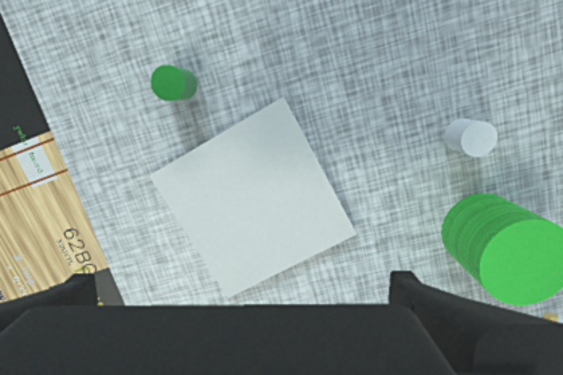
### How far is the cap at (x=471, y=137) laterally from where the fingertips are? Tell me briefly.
0.105 meters to the right, approximately.

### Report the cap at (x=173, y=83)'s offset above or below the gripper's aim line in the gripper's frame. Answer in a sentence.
Offset is 0.071 meters up.

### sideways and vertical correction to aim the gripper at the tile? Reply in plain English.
0.002 meters to the right and 0.011 meters up in the gripper's own frame.

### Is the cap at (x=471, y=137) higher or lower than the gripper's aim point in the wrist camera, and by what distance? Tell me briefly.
0.047 meters up in the tool frame.

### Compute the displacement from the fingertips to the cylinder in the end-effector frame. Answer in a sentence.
The fingertips need to go 0.116 meters to the right, 0.000 meters up and 0.041 meters forward.

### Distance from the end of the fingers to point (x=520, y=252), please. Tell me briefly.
Roughly 0.128 meters.

